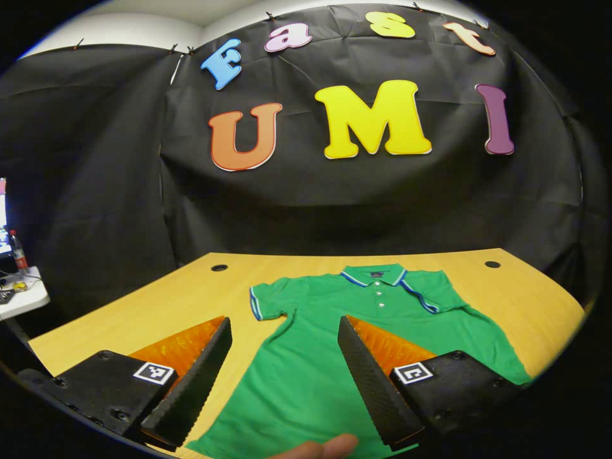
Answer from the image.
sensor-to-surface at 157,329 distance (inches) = 11
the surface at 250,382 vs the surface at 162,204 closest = surface at 250,382
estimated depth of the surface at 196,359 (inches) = 3
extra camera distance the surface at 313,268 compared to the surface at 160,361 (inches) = 20
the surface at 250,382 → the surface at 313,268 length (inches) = 16
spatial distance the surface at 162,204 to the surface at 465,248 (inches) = 47
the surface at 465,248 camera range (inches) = 21
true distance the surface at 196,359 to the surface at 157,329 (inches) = 13
